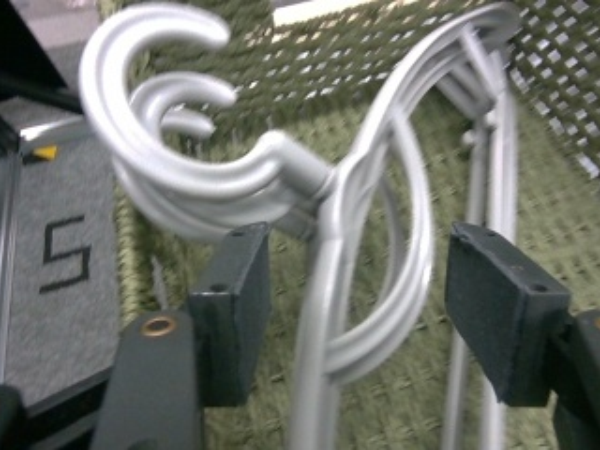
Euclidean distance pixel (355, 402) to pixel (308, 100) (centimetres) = 20.3
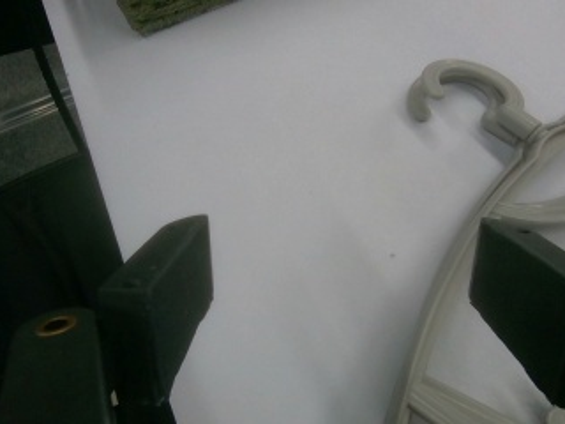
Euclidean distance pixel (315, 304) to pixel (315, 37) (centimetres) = 21.4
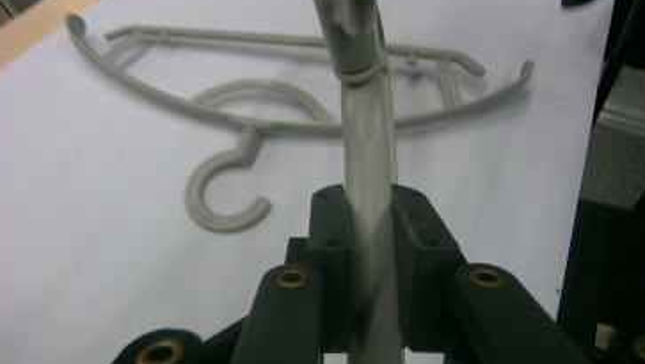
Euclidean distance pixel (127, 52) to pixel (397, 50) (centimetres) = 25.7
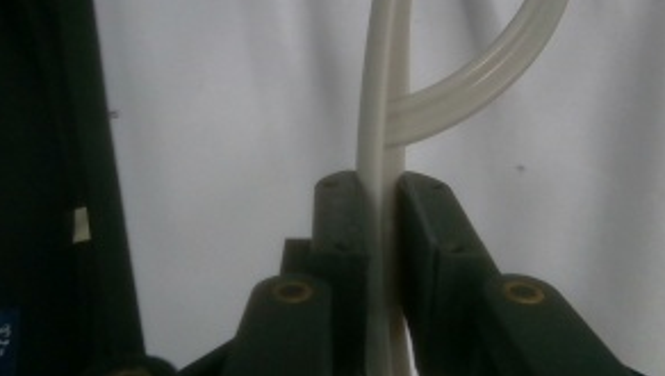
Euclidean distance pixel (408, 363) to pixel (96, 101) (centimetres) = 14.9
